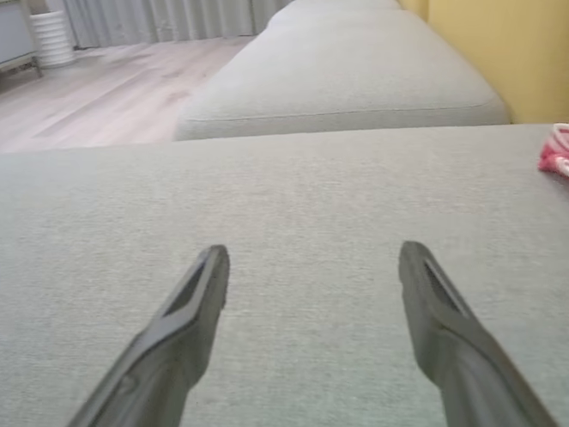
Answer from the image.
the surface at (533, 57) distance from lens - 61.1 cm
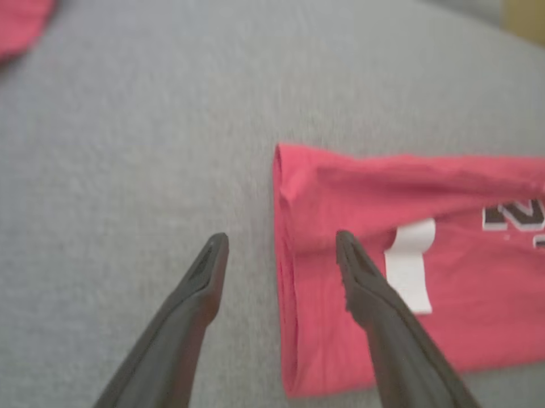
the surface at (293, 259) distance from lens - 14.0 cm
